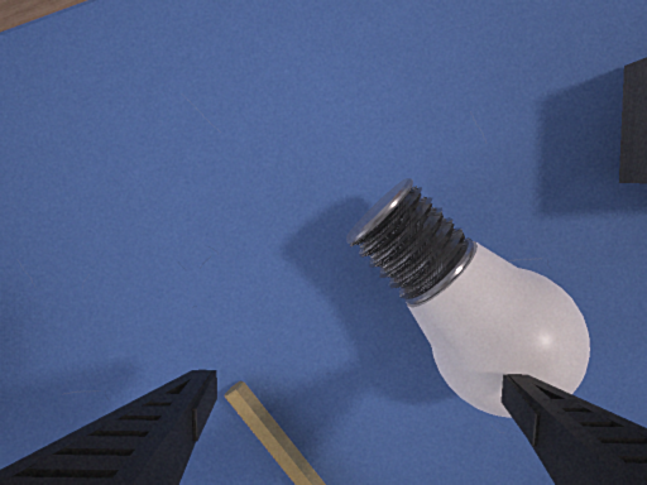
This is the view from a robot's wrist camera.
Prompt: Can you tell me whether the bulb at (x=473, y=301) or the spot at pixel (x=113, y=6) is closer to the camera?
Response: The bulb at (x=473, y=301)

Prompt: Depth comparison between the spot at pixel (x=311, y=251) and the spot at pixel (x=411, y=257): which is farther?
Response: The spot at pixel (x=311, y=251)

Prompt: What's the z-distance of the spot at pixel (x=124, y=56) from the camera? Roughly is fine.
Response: 6 inches

Prompt: the spot at pixel (x=216, y=447) further than 12 inches from cam
Response: No

Prompt: Is the spot at pixel (x=477, y=23) less than 12 inches away from where the picture was taken?
Response: Yes

